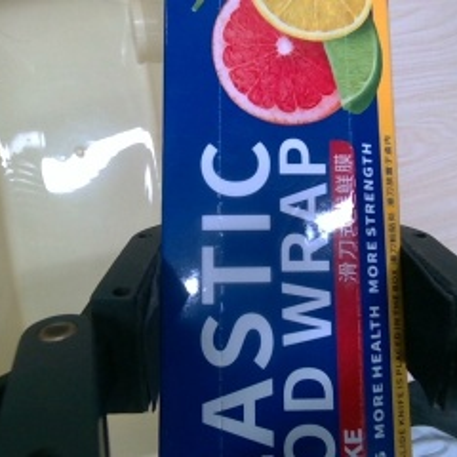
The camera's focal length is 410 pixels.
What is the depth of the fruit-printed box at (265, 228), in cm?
8.8
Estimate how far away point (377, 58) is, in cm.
9.2
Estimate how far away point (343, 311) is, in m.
0.086
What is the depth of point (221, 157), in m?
0.089
